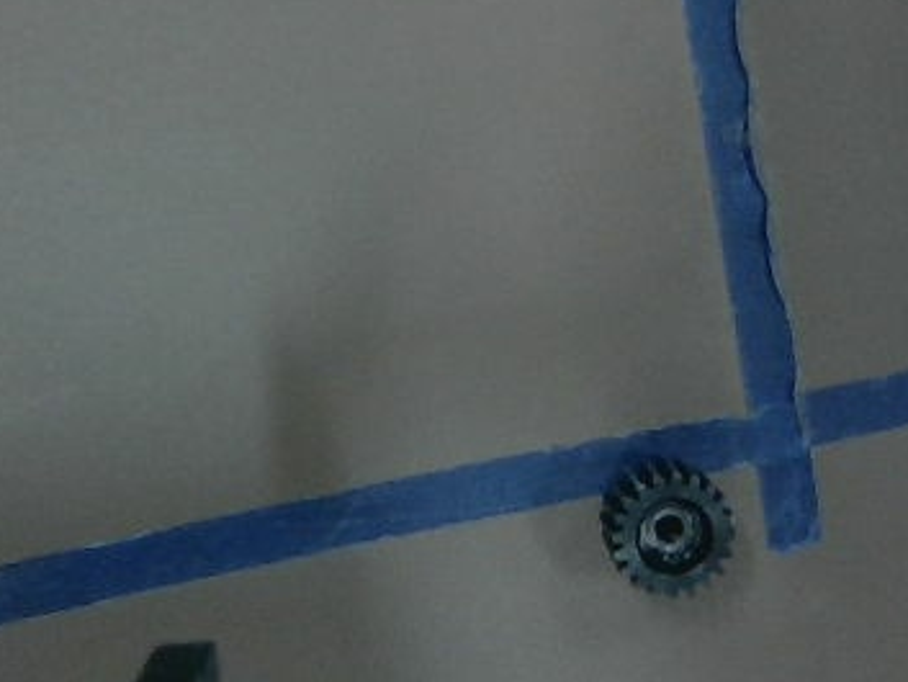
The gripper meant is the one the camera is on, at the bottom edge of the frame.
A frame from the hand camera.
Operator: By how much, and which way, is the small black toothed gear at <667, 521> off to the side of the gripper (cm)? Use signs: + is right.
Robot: 1.9
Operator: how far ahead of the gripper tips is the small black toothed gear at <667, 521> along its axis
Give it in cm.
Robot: 4.5
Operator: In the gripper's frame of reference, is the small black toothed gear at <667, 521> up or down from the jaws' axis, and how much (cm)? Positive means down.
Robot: -0.4
